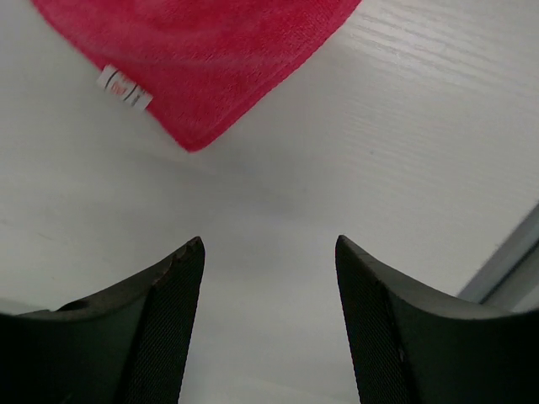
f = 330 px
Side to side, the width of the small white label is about 11 mm.
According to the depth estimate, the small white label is 170 mm from the camera.
